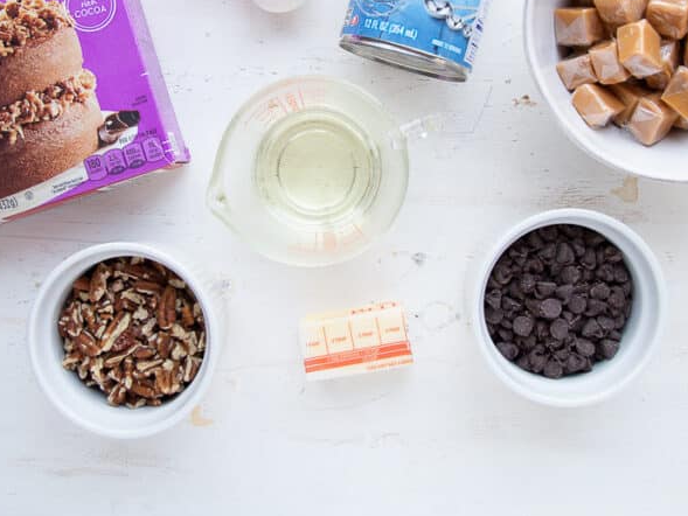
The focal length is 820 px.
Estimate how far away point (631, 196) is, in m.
0.510
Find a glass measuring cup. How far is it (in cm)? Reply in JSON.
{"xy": [310, 172], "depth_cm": 48.6}
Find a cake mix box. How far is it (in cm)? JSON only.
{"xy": [20, 42], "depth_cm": 46.4}
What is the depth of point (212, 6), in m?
0.514
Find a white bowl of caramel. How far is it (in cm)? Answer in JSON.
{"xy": [586, 30], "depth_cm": 45.0}
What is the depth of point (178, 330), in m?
0.473
